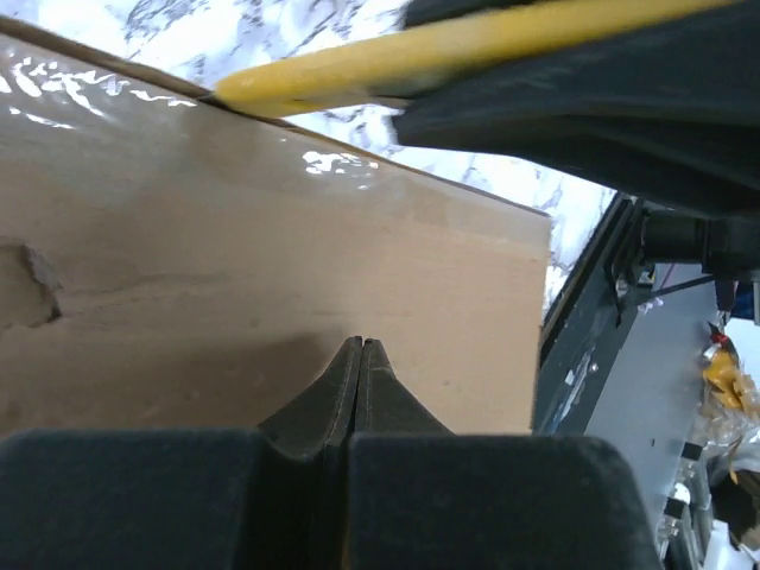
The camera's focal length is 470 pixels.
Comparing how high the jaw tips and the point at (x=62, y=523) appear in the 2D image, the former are higher.
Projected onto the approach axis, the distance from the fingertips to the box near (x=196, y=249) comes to 10 mm.
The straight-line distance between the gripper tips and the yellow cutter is 87 mm.
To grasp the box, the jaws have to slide left.
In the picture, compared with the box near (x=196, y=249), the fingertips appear lower.
